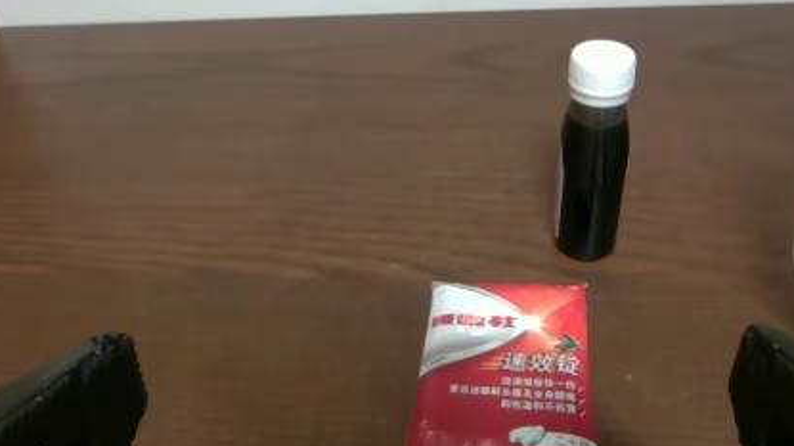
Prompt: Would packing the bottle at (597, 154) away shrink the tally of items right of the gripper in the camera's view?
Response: Yes.

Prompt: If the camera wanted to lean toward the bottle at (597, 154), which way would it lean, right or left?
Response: Right.

